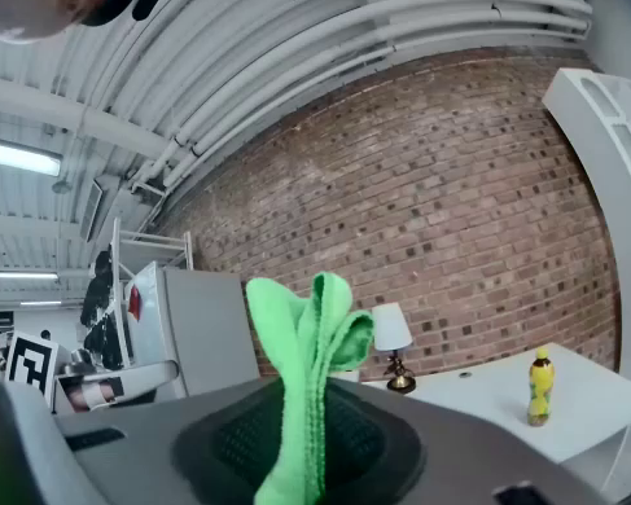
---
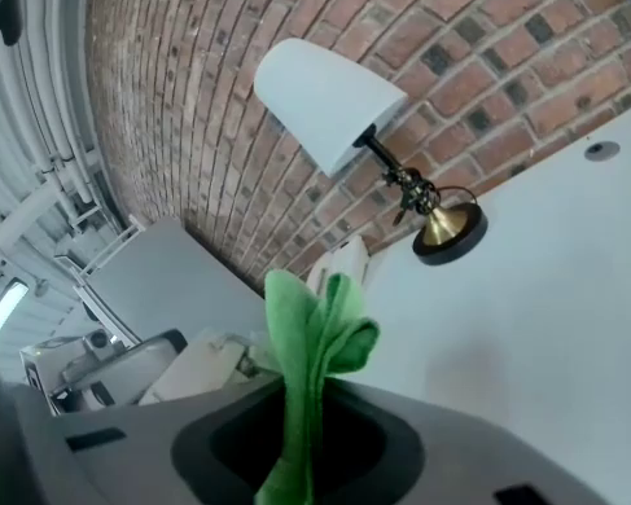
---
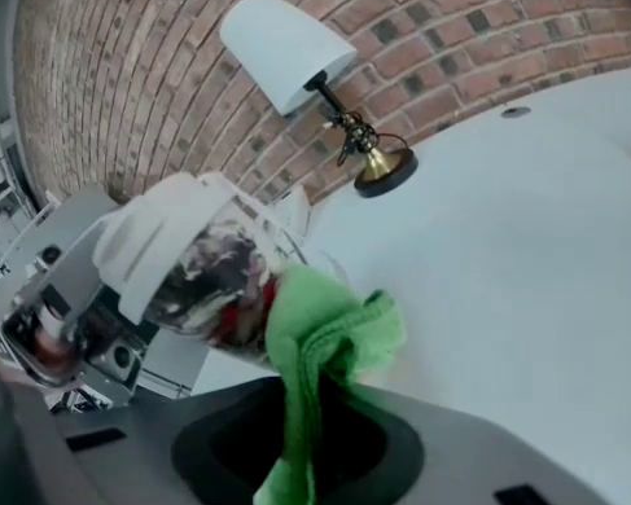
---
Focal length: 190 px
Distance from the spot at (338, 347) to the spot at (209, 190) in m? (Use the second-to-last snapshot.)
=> 0.79 meters
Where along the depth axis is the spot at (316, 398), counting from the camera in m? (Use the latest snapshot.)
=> 0.08 meters
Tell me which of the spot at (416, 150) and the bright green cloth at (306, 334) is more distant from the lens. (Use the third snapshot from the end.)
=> the spot at (416, 150)
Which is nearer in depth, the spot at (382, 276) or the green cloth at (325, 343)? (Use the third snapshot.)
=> the green cloth at (325, 343)
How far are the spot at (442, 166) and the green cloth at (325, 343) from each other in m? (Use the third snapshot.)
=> 0.34 meters
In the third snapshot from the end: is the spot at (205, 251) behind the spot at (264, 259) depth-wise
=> yes
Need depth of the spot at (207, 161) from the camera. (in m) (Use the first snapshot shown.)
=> 1.67 meters
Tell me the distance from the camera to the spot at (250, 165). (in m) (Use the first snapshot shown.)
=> 1.43 meters
